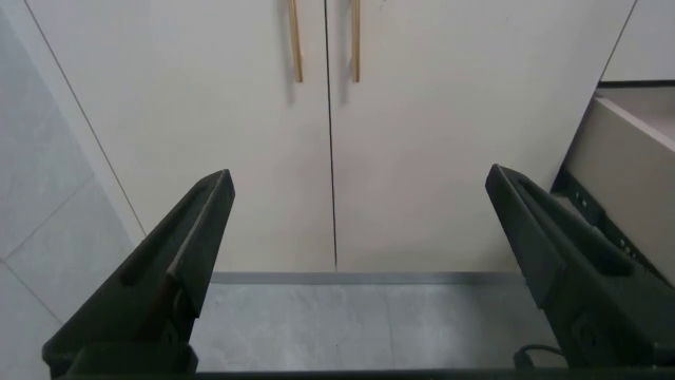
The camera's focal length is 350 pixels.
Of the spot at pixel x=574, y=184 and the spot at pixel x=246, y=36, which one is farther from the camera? The spot at pixel x=574, y=184.
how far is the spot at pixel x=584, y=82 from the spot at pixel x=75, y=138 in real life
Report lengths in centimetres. 82.4 cm.
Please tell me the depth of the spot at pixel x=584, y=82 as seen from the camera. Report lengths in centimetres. 50.8 cm.
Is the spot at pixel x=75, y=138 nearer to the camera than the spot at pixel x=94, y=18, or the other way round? The spot at pixel x=94, y=18.
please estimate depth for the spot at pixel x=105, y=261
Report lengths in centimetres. 66.3 cm.
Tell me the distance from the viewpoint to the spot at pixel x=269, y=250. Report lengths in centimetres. 76.5 cm.
